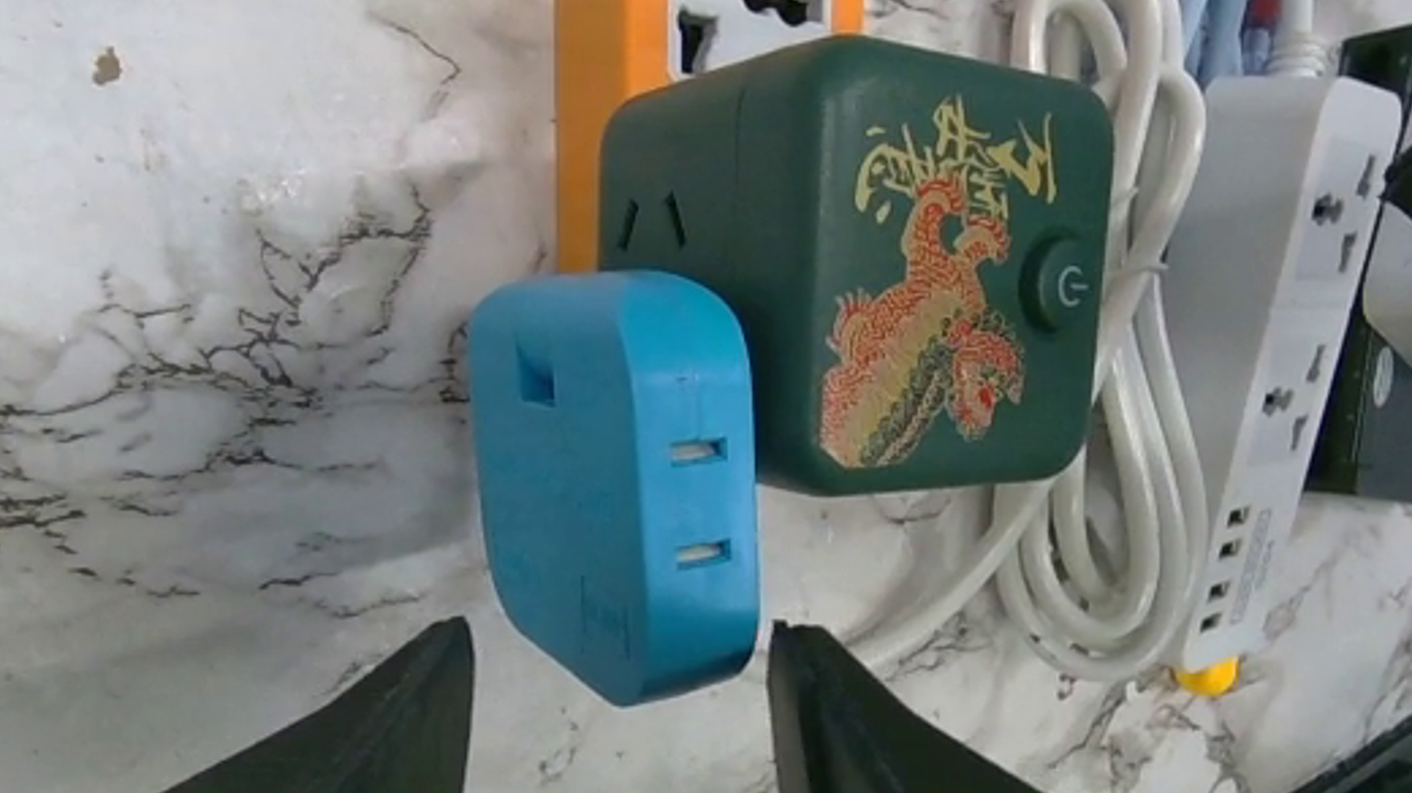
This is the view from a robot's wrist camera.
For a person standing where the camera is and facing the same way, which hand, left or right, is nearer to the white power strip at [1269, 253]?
Right.

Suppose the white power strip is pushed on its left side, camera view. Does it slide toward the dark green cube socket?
No.

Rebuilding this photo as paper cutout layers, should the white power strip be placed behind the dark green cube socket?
Yes.

